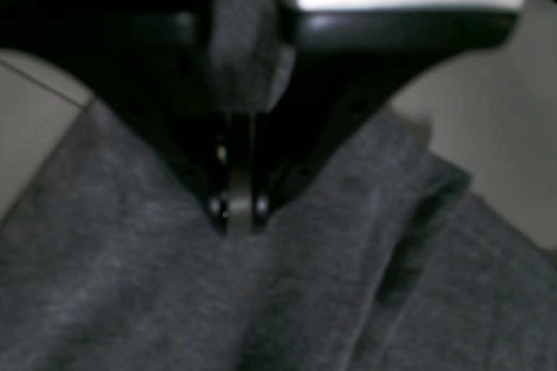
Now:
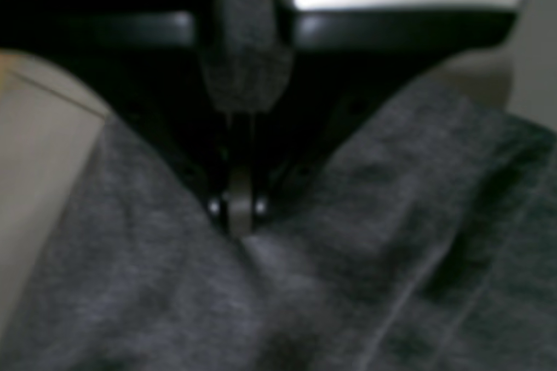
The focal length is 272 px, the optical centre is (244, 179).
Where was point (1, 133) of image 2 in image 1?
out of view
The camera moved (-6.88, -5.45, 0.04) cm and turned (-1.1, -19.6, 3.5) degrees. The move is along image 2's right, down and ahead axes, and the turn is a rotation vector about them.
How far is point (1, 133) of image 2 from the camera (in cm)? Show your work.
Match in image 1: out of view, so can't triangulate
Depth by eye ≈ 12.8 cm
